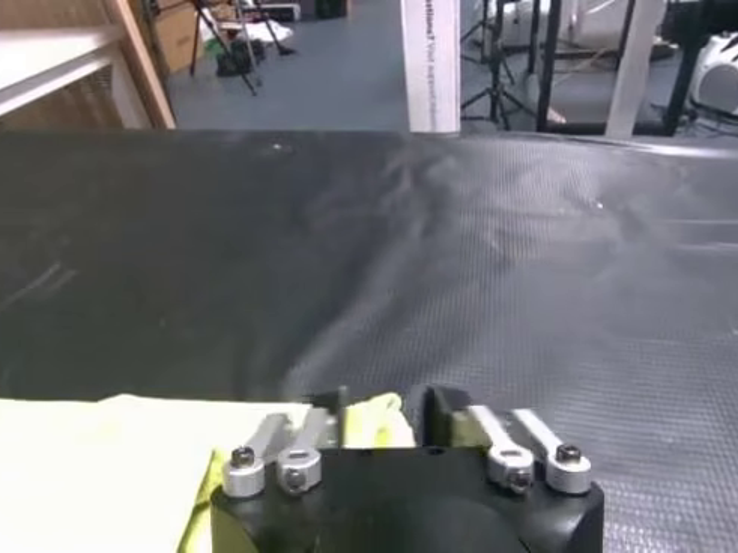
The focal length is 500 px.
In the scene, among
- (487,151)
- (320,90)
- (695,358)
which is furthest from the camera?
(320,90)

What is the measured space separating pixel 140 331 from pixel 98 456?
7.4cm

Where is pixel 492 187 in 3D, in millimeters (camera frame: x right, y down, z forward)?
(92, -67, 372)

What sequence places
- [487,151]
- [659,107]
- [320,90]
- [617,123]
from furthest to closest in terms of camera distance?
[320,90], [659,107], [617,123], [487,151]

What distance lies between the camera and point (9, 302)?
320mm

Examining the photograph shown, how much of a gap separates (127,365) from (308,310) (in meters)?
0.103

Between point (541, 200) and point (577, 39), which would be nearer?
point (541, 200)

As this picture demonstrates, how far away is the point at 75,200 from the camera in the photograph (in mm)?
424

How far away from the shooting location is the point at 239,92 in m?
3.222

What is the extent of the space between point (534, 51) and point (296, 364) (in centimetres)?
309.2

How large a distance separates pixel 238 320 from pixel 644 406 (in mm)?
211

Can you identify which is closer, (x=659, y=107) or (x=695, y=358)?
(x=695, y=358)

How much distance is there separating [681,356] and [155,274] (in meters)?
0.310

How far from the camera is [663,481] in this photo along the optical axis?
0.625ft

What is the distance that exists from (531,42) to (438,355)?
3054 mm

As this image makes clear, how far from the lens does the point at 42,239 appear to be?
0.380 meters

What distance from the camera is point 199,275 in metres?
0.324

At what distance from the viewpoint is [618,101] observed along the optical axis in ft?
3.996

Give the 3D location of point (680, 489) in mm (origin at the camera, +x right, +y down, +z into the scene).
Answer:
(119, 82, 187)

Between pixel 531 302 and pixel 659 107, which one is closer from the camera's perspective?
pixel 531 302

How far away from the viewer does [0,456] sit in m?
0.242

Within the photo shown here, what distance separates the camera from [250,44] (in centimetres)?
359.0

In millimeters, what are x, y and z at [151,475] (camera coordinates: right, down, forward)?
(-104, 95, 233)
